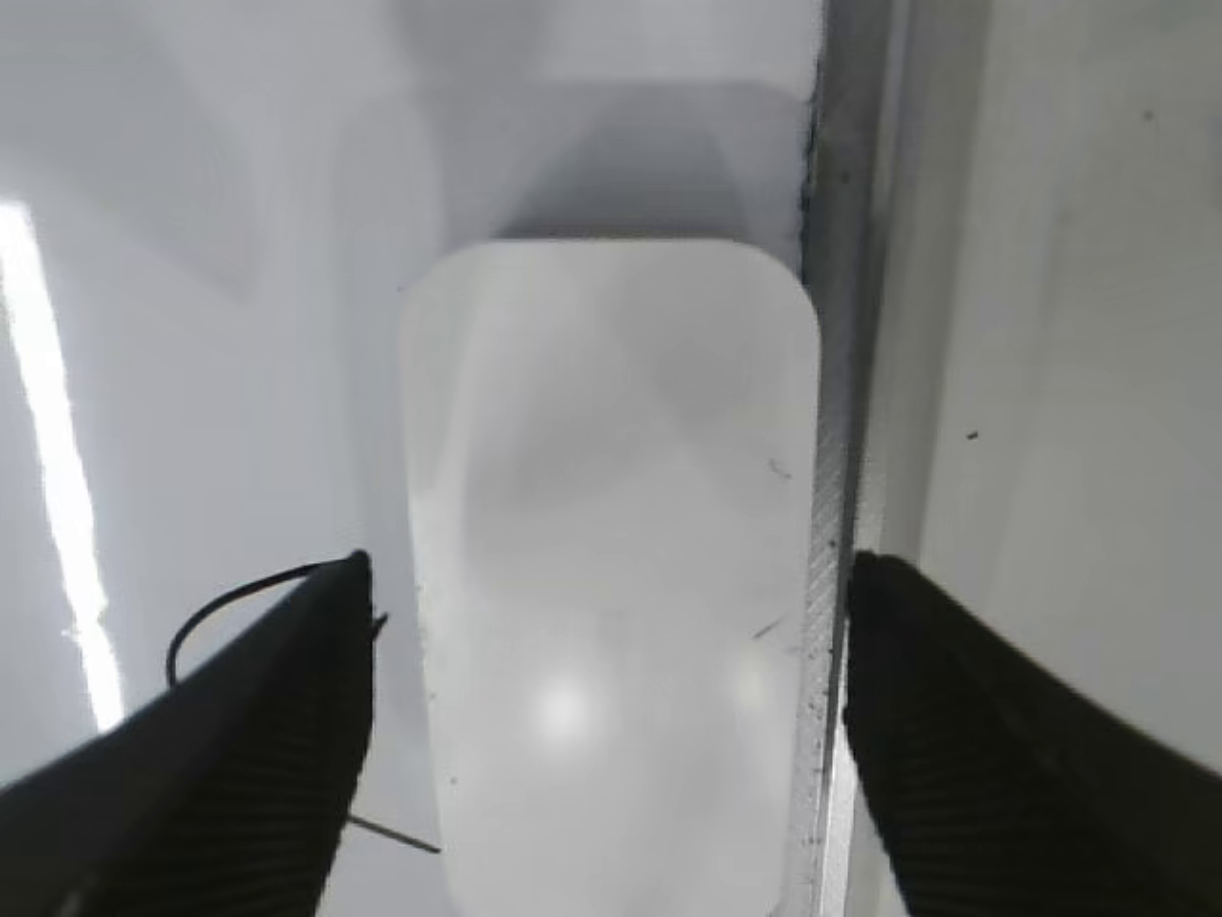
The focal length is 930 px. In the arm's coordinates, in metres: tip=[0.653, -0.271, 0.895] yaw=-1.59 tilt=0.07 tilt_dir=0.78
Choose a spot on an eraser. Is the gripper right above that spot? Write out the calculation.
Eraser: at (611, 633)
Going straight down, the gripper lands at: (610, 530)
Offset right in the image ≈ 0.000 m
Offset up in the image ≈ -0.019 m
Image right, in the arm's axes = (cos(yaw), sin(yaw)) = (cos(-1.59), sin(-1.59)) = (-0.019, -1.000)
Image up, in the arm's axes = (-sin(yaw), cos(yaw)) = (1.000, -0.019)
Move = offset right · image right + offset up · image up = 0.000 · (-0.019, -1.000) + (-0.019) · (1.000, -0.019) = (-0.019, 0.000) m
New position = tip + move = (0.653, -0.271) + (-0.019, 0.000) = (0.634, -0.271) m
Distance to move = √((-0.019)² + 0.000²) = 0.019 m
Lined up (within 0.02 m)? 0.019 < 0.02, so yes
